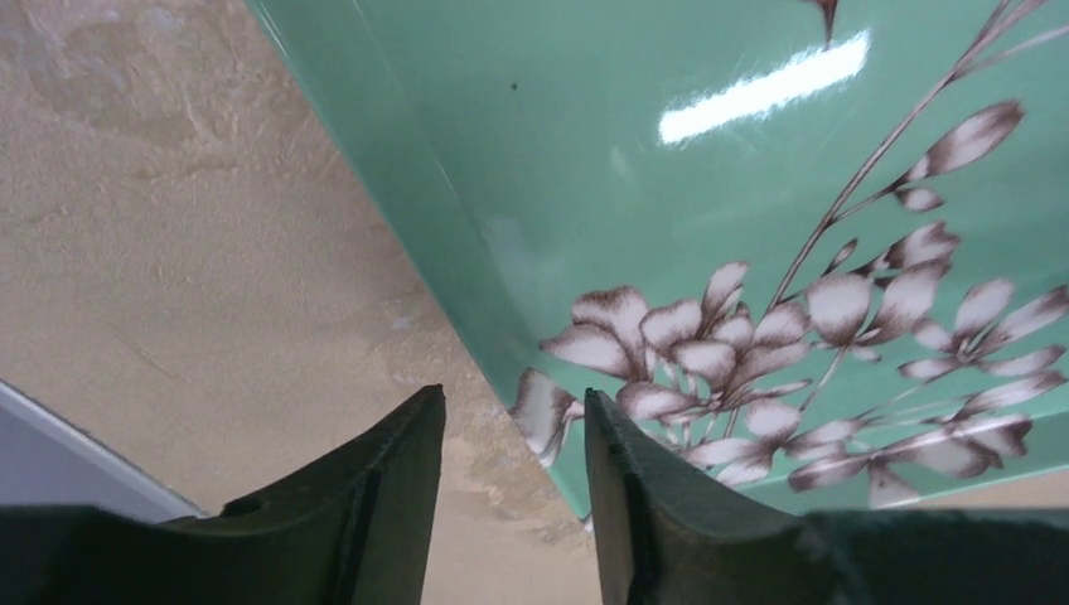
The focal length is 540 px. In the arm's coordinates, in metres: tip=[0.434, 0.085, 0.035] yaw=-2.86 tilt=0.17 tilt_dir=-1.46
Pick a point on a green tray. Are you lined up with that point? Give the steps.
Green tray: pixel (721, 195)
Where the gripper would land: (513, 370)
Error right in the picture: about 0.051 m
Error up in the picture: about 0.052 m
Picture right, in the arm's axes = (cos(yaw), sin(yaw)) = (cos(-2.86), sin(-2.86)) = (-0.961, -0.278)
Picture up, in the arm's axes = (-sin(yaw), cos(yaw)) = (0.278, -0.961)
Move = error right * picture right + error up * picture up = 0.051 * (-0.961, -0.278) + 0.052 * (0.278, -0.961) = (-0.035, -0.064) m
New position = tip + move = (0.434, 0.085) + (-0.035, -0.064) = (0.399, 0.021) m
Distance to move = sqrt((-0.035)^2 + (-0.064)^2) = 0.073 m
Lined up (within 0.02 m)? 0.073 >= 0.02, so no
